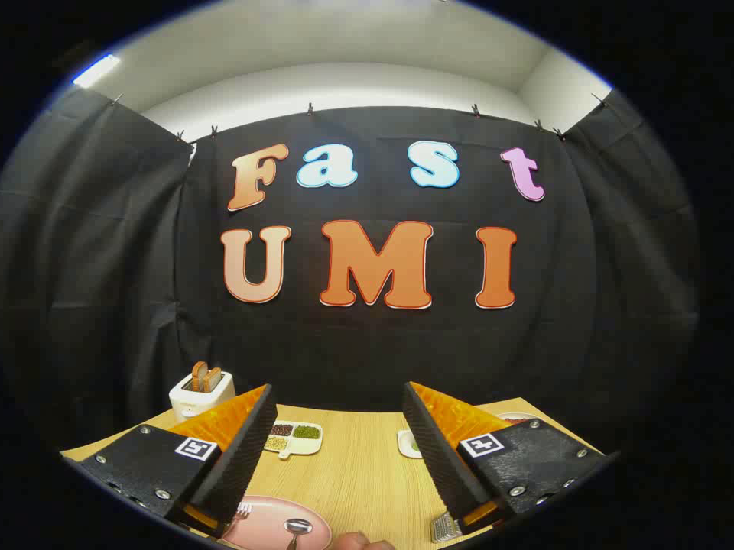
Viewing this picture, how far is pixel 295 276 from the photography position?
812mm

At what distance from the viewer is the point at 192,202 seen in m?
0.871

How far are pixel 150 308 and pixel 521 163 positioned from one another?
1611mm

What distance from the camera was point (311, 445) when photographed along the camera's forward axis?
1.416 ft

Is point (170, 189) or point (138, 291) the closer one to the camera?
point (138, 291)

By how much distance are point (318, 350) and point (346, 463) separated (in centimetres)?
45.9

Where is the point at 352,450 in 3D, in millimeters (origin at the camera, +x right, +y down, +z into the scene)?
(-19, 460, 439)

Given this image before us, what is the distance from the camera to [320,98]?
870 mm

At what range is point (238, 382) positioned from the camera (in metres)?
0.807

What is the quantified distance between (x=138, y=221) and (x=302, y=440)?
106.8 centimetres

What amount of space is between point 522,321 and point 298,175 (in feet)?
3.282

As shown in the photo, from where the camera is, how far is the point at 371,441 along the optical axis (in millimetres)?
480

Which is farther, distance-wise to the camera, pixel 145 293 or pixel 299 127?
pixel 299 127

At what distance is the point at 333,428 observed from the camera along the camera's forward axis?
539mm

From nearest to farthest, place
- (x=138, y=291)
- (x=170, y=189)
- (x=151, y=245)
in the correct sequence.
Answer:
1. (x=138, y=291)
2. (x=151, y=245)
3. (x=170, y=189)

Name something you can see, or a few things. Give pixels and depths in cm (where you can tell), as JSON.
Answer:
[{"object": "wooden table", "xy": [356, 473]}, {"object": "white toaster", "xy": [200, 399], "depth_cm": 37.0}, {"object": "small white dish", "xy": [409, 444], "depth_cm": 45.9}, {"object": "pink plate", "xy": [266, 522]}]

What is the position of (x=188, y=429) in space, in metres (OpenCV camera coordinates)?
(-0.075, 0.077, 0.066)

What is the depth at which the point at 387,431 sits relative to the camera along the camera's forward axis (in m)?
0.534
